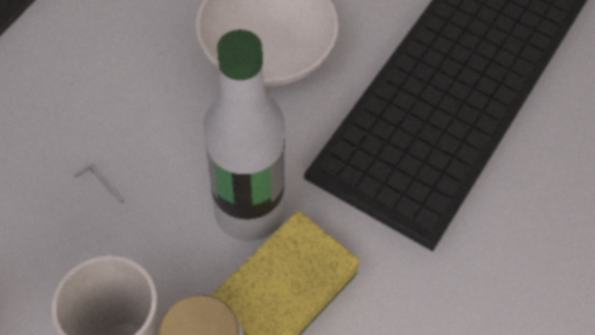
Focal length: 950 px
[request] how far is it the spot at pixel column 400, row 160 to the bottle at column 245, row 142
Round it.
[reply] About 0.20m apart.
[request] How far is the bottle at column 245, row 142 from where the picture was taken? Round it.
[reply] Its depth is about 0.68m.
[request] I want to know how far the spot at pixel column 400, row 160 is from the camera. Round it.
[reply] Around 0.84m.
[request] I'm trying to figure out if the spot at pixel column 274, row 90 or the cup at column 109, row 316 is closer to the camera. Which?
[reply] The cup at column 109, row 316.
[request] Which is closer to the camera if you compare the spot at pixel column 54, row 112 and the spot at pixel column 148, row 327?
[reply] Pretty sure it's the spot at pixel column 148, row 327.
